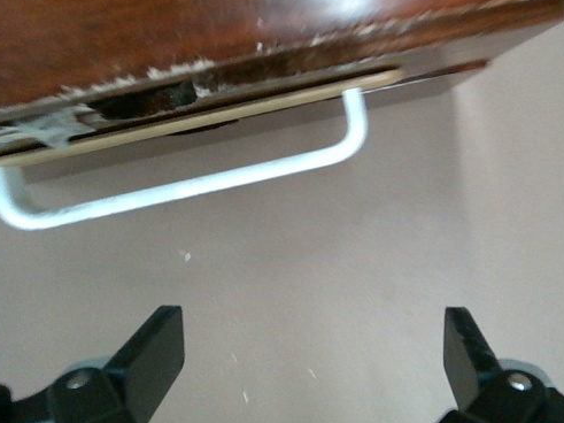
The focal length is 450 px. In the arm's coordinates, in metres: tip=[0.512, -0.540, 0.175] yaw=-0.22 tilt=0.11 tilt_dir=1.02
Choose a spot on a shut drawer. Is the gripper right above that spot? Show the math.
Shut drawer: pixel (246, 105)
Going straight down, the gripper lands at: (320, 247)
Gap right in the image ≈ -0.027 m
Gap up in the image ≈ 0.086 m
Image right, in the arm's axes = (cos(yaw), sin(yaw)) = (cos(-0.22), sin(-0.22)) = (0.976, -0.218)
Image up, in the arm's axes = (-sin(yaw), cos(yaw)) = (0.218, 0.976)
Move = gap right × image right + gap up × image up = -0.027 × (0.976, -0.218) + 0.086 × (0.218, 0.976) = (-0.008, 0.090) m
Goal = tip + move = (0.512, -0.540) + (-0.008, 0.090) = (0.504, -0.450) m
Distance to move = √((-0.008)² + 0.090²) = 0.090 m
Lined up (within 0.02 m)? 0.090 ≥ 0.02, so no
